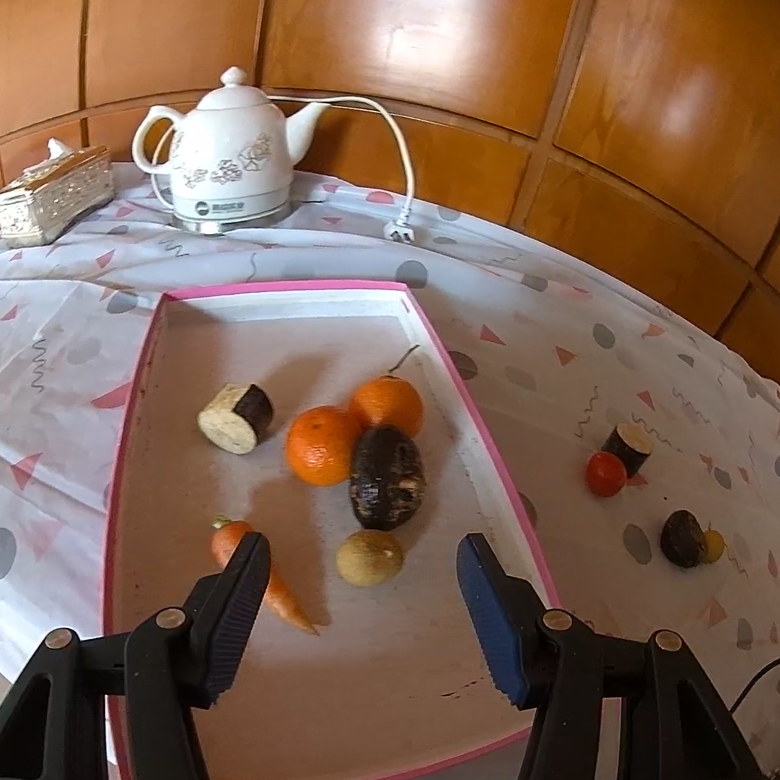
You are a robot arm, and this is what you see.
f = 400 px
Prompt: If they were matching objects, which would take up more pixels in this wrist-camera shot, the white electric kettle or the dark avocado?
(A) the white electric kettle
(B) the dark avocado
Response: B

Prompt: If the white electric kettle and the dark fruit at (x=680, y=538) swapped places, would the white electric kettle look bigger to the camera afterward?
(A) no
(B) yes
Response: B

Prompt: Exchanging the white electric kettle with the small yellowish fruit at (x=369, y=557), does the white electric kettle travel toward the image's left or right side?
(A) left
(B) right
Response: B

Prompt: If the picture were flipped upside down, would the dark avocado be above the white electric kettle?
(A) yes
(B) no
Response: A

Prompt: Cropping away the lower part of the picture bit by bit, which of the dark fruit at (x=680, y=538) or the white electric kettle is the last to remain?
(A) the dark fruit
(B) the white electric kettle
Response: B

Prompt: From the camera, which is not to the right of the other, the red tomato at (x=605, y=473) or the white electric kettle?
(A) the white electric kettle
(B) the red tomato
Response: A

